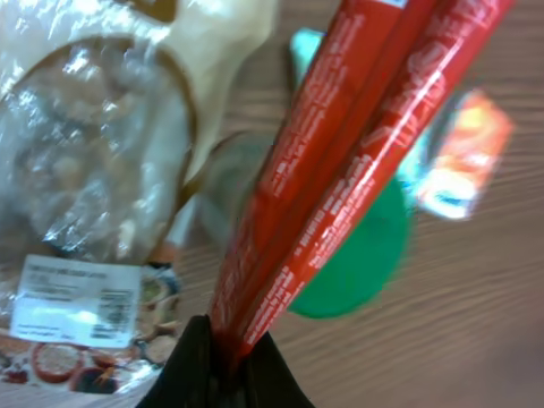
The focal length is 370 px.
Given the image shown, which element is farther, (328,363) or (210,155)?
(328,363)

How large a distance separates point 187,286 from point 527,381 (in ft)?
1.398

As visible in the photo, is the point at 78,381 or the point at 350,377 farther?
the point at 350,377

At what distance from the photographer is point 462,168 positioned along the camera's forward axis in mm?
252

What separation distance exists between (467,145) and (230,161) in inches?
6.21

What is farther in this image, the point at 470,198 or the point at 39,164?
the point at 470,198

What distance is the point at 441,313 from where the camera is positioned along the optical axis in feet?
1.081

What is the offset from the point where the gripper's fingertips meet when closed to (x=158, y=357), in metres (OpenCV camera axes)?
(-0.047, 0.043, 0.085)

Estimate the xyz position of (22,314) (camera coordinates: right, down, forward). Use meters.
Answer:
(-0.104, 0.046, 0.142)

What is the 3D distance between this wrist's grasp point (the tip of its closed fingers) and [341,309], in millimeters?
67

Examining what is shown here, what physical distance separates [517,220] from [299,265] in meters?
0.348

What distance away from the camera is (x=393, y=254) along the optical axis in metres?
0.159

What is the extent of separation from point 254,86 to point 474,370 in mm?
353

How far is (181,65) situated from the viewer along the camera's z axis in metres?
0.151

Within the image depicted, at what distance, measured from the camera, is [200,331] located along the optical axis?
0.268 ft

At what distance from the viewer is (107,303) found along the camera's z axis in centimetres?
15.8

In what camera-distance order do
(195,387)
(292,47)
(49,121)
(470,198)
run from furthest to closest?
(470,198) > (292,47) > (49,121) > (195,387)

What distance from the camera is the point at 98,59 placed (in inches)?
5.29

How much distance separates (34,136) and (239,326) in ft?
0.378

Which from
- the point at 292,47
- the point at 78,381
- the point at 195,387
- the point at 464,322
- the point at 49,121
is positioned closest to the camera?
the point at 195,387

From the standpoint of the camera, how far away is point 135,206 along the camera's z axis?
161mm

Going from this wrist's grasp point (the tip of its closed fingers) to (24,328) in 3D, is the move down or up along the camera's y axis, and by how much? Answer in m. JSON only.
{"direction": "down", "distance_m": 0.018}

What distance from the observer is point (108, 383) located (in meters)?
0.170

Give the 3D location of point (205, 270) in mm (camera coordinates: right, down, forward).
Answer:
(-39, 38, 210)

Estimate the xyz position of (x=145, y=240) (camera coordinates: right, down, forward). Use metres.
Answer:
(-0.060, 0.017, 0.168)

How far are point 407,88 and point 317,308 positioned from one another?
3.98 inches

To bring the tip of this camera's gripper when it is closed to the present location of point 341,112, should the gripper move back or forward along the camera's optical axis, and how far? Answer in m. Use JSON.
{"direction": "back", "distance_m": 0.027}
